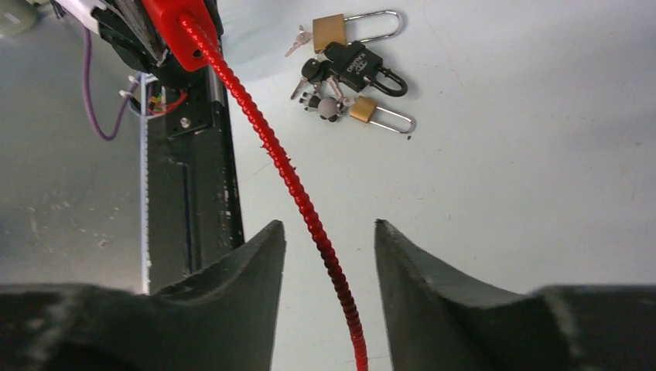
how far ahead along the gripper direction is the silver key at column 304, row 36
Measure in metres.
approximately 0.393 m
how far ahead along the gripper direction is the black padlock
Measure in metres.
approximately 0.305 m
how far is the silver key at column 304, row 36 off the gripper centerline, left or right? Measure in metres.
left 0.038 m
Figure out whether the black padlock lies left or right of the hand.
right
